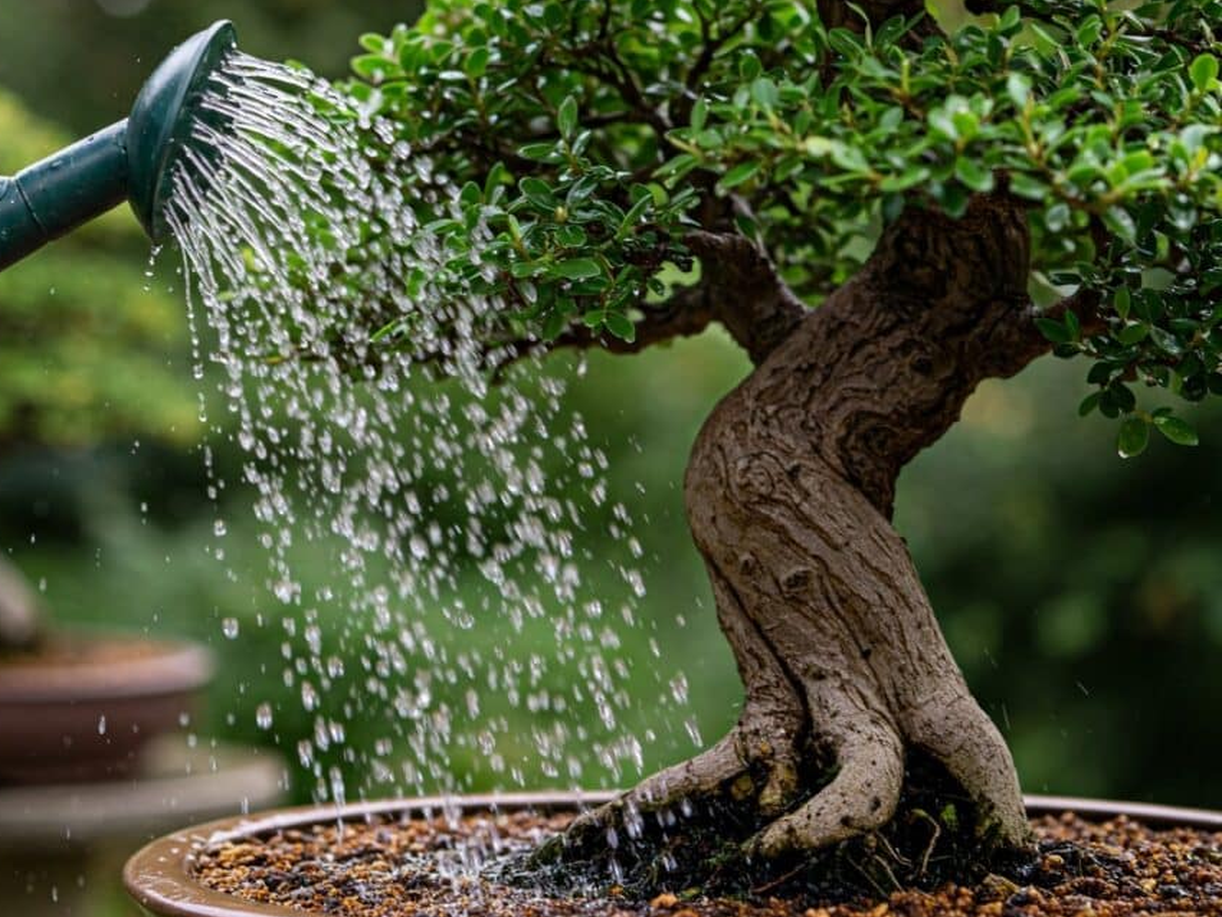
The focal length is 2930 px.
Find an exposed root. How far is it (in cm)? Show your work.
Position in the image: (754, 870)
Edge pixels: (511, 865), (1029, 848)
Size in pixels = √((1029 − 511)² + (865 − 848)²) = 518 px
Physical size ≈ 16.0 cm
Depth = focal length × physical size / size in pixels = 2930 × 16.0 / 518 = 90.5 cm
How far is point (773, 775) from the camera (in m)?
0.921
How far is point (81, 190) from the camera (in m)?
0.865
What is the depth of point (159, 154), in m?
0.848
